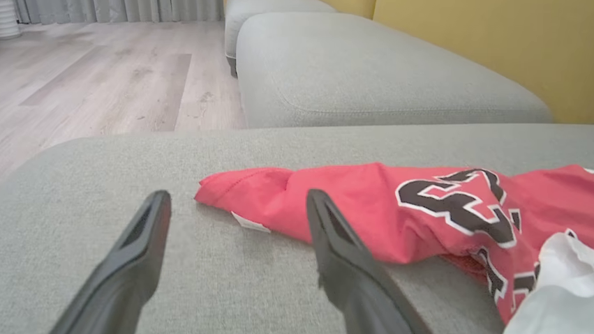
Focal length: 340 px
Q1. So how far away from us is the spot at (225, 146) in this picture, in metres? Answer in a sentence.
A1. Judging by eye, the spot at (225, 146) is 0.39 metres from the camera.

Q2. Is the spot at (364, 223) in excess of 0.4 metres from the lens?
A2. No.

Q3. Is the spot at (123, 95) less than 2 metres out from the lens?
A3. Yes.

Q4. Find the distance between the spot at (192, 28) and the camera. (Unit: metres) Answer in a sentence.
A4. From the lens, the spot at (192, 28) is about 2.96 metres away.

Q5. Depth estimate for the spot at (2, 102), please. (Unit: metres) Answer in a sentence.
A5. Judging by eye, the spot at (2, 102) is 1.35 metres from the camera.

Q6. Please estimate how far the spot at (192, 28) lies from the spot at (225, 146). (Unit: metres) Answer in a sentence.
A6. The direct distance between the spot at (192, 28) and the spot at (225, 146) works out to 2.97 metres.

